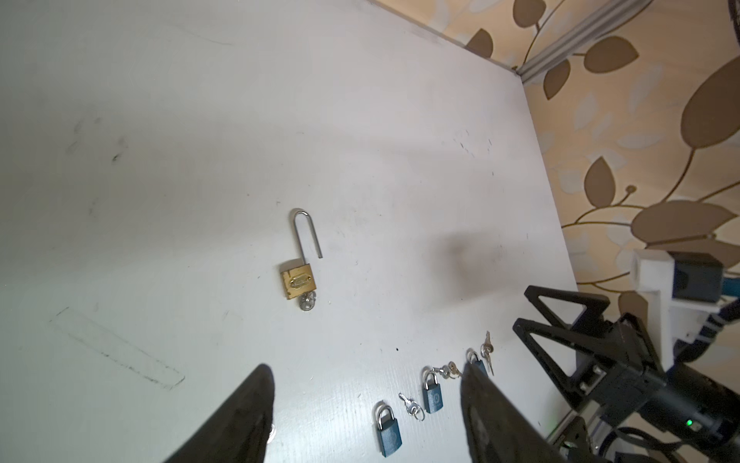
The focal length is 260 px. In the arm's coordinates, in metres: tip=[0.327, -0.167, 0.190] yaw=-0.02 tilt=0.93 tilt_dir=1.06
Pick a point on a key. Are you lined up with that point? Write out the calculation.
Key: pixel (307, 311)
Going straight down, the gripper lands at: (261, 346)
Error right in the picture ≈ 0.040 m
Error up in the picture ≈ 0.029 m
Picture right, in the arm's axes = (cos(yaw), sin(yaw)) = (cos(-0.02), sin(-0.02)) = (1.000, -0.020)
Picture up, in the arm's axes = (-sin(yaw), cos(yaw)) = (0.020, 1.000)
Move = error right × picture right + error up × picture up = 0.040 × (1.000, -0.020) + 0.029 × (0.020, 1.000) = (0.041, 0.028) m
New position = tip + move = (0.327, -0.167) + (0.041, 0.028) = (0.368, -0.139) m
Distance to move = √(0.041² + 0.028²) = 0.050 m
Lined up (within 0.02 m)? 0.050 ≥ 0.02, so no
